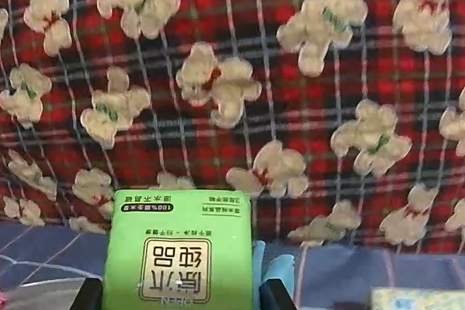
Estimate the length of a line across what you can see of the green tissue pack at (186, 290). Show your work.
Real span ≈ 4.6 cm
Endpoints: (103, 288), (251, 292)
Apparent span = √((251 − 103)² + (292 − 288)²) = 148 px
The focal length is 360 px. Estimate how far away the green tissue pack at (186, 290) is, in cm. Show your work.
Depth = focal length × real span ÷ apparent span = 360 × 4.6 ÷ 148 = 11.2 cm
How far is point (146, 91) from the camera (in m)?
0.314
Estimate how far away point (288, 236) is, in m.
0.358
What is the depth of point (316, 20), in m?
0.245
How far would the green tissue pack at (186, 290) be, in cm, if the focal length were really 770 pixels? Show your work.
Depth = focal length × real span ÷ apparent span = 770 × 4.6 ÷ 148 = 23.9 cm
